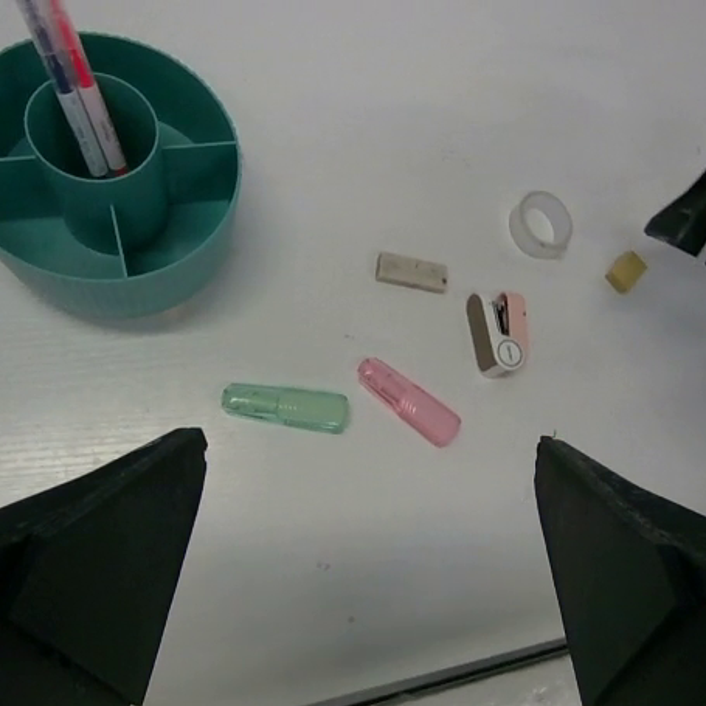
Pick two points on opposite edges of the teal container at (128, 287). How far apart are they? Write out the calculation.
Physical size ≈ 15.2 cm
Edges: (3, 263), (193, 73)
Size in the image = √((193 - 3)² + (263 - 73)²) = 269 px
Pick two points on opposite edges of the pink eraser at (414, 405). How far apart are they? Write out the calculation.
Physical size ≈ 8.8 cm
Edges: (361, 361), (455, 438)
Size in the image = √((455 - 361)² + (438 - 361)²) = 122 px
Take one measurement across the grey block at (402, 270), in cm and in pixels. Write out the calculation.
Physical size ≈ 5.6 cm
Edges: (376, 265), (448, 280)
Size in the image = √((448 - 376)² + (280 - 265)²) = 74 px
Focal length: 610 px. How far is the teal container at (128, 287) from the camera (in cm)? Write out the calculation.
Distance = focal length · physical size / size in the image = 610 · 15.2 / 269 = 34.5 cm
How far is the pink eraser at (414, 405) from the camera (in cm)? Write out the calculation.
Distance = focal length · physical size / size in the image = 610 · 8.8 / 122 = 44.0 cm
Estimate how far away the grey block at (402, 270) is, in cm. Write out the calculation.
Distance = focal length · physical size / size in the image = 610 · 5.6 / 74 = 46.2 cm
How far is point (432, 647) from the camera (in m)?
0.42
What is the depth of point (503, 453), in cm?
46.3
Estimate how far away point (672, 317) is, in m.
0.54
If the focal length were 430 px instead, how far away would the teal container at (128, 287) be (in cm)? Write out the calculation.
Distance = focal length · physical size / size in the image = 430 · 15.2 / 269 = 24.3 cm
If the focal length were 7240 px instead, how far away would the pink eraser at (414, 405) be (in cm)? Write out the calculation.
Distance = focal length · physical size / size in the image = 7240 · 8.8 / 122 = 522.2 cm
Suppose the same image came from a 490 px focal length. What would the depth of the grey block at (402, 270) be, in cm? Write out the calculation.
Distance = focal length · physical size / size in the image = 490 · 5.6 / 74 = 37.1 cm
